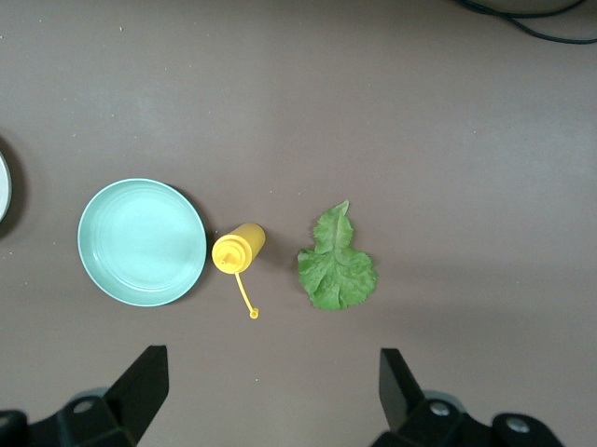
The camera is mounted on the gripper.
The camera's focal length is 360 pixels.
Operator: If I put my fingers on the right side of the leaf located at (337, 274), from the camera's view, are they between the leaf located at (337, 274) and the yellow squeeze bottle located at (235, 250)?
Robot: no
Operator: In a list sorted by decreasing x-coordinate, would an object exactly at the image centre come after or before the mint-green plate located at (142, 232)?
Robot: before
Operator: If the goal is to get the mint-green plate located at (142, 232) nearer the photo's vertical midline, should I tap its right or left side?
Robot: left
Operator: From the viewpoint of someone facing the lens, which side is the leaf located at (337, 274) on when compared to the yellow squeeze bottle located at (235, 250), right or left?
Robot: left
